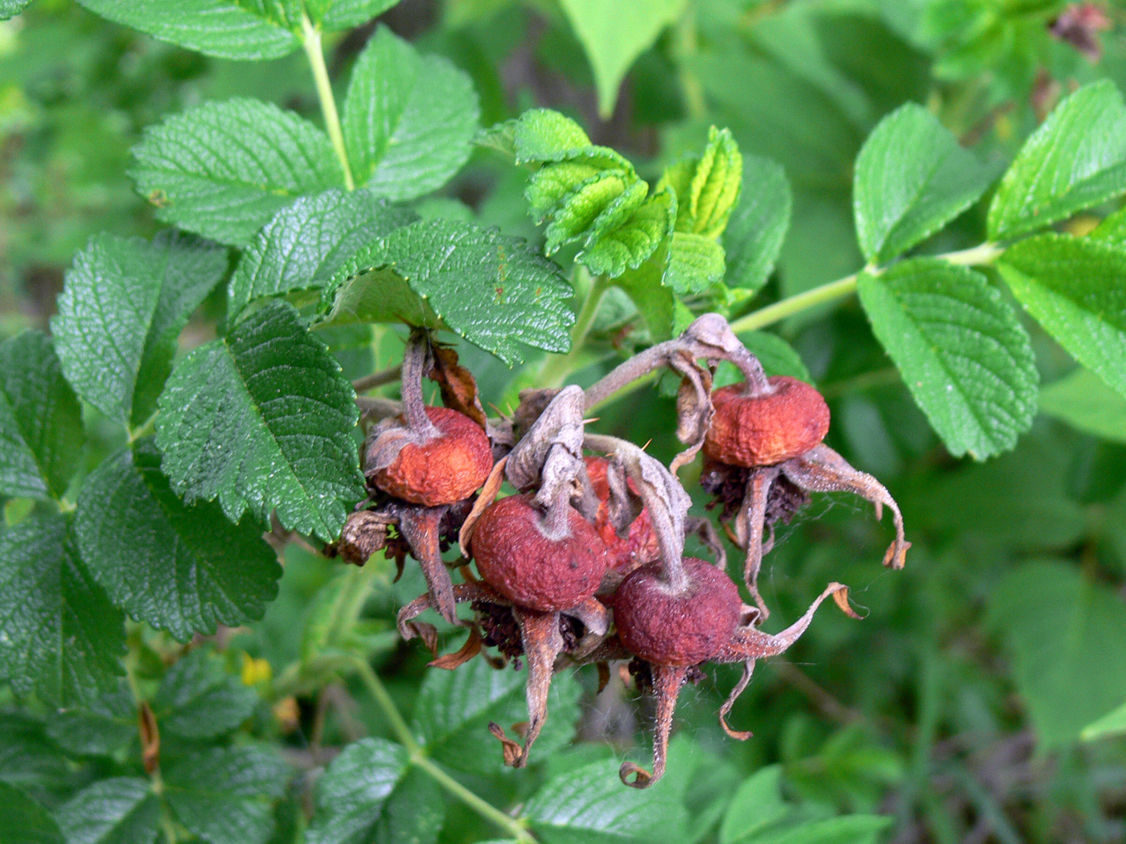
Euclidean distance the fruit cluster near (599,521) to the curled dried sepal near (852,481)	4.1cm
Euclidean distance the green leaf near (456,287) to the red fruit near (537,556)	4.0cm
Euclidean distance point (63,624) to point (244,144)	9.1cm
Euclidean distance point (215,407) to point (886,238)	14.0cm
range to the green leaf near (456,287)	19.2cm
